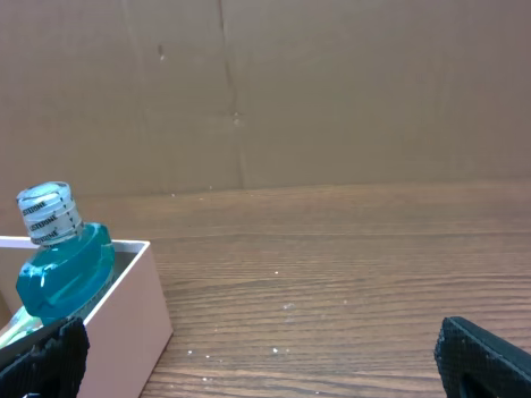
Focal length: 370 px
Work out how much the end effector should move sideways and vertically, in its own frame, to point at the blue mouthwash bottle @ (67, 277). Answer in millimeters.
It's 124 mm to the left and 72 mm down.

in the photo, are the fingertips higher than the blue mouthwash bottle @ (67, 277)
No.

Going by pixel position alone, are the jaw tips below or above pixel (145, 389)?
In the picture, the jaw tips are above pixel (145, 389).

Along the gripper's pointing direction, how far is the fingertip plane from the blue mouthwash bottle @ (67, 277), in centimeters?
It's 12.4 cm.

